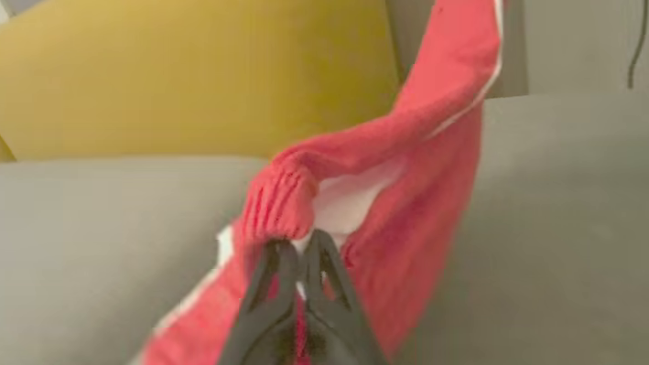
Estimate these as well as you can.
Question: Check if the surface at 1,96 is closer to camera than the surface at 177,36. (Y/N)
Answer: N

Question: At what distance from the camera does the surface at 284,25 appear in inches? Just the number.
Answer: 24.8

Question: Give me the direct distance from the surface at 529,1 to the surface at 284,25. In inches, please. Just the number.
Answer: 23.9

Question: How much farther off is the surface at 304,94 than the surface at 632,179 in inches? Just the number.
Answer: 13.2

